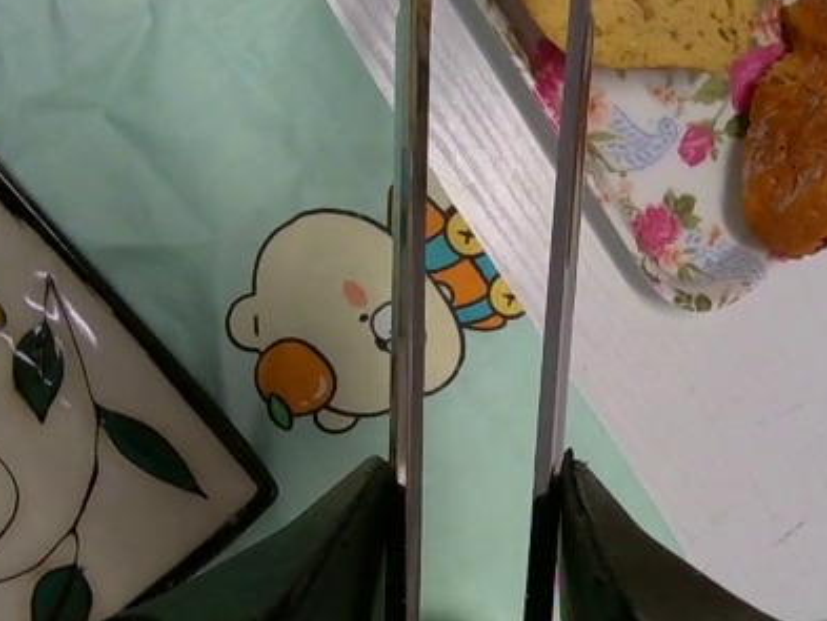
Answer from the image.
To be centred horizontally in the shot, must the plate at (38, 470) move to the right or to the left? right
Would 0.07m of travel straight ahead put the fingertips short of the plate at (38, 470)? nope
